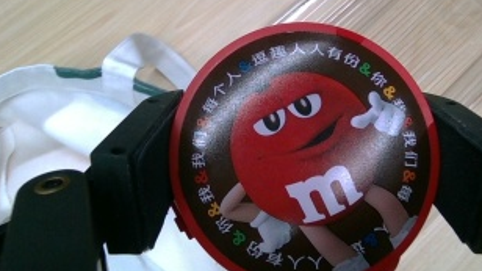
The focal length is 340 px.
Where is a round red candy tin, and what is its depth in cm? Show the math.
Position in the image: (304, 148)
Opposite edges: (171, 158), (437, 158)
Size in the image = 437 - 171 = 266 px
True size ≈ 6.7 cm
Depth = focal length × true size / size in the image = 340 × 6.7 / 266 = 8.6 cm
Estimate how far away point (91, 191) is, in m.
0.07
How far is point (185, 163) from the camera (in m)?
0.09
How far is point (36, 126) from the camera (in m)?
0.28
